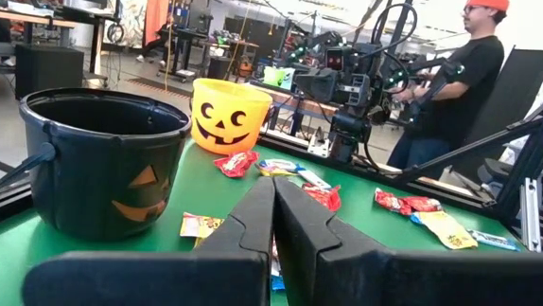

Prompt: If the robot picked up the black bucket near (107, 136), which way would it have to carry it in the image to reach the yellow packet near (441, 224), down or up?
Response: down

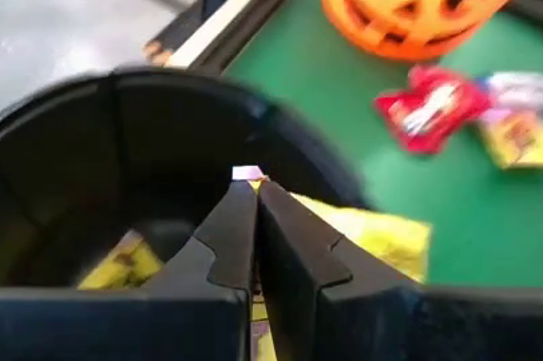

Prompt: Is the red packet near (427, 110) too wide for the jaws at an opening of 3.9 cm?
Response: yes

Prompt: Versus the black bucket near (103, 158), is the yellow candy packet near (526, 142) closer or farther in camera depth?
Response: farther

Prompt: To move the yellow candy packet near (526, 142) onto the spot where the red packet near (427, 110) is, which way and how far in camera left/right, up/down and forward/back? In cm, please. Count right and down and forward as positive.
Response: [-8, -3, 0]

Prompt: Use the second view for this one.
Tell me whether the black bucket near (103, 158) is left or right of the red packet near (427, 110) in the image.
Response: left

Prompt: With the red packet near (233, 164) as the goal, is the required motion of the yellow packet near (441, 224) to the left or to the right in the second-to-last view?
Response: left

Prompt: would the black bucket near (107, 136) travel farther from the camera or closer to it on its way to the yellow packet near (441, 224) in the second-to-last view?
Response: farther

